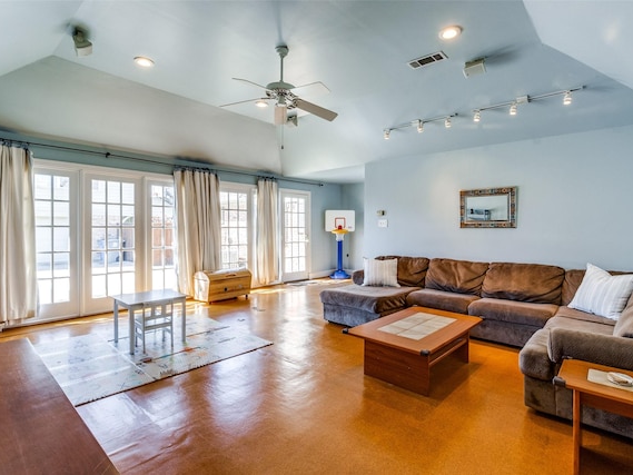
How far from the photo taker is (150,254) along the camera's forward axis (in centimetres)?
555

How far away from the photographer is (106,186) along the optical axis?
5.11 metres

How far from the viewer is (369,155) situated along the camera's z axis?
5739mm

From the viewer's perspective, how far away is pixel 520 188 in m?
4.39

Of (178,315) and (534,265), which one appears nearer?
(534,265)

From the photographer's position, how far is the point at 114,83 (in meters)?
4.06

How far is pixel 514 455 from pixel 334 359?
171 cm

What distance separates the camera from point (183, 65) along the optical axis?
3.50 meters

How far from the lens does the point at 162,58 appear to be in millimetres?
3369

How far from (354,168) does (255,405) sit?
193 inches

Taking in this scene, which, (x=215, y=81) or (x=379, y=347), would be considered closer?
(x=379, y=347)

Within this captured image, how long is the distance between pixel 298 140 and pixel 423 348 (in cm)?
460

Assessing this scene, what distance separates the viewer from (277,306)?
5.47m

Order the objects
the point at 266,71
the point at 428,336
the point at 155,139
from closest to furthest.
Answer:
the point at 428,336, the point at 266,71, the point at 155,139

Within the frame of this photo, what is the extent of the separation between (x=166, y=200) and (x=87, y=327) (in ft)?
7.56

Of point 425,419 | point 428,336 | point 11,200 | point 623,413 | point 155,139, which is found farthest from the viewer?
point 155,139

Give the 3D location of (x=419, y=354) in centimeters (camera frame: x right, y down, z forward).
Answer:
(77, 86, 242)

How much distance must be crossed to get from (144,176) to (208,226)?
4.29 feet

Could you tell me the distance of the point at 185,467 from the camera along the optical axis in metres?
1.86

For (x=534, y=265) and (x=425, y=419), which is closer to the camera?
(x=425, y=419)

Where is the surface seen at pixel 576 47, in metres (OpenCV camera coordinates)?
(1.94, -1.42, 2.40)

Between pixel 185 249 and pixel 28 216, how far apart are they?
207 cm

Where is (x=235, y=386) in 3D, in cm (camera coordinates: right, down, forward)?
(-67, 124, 278)
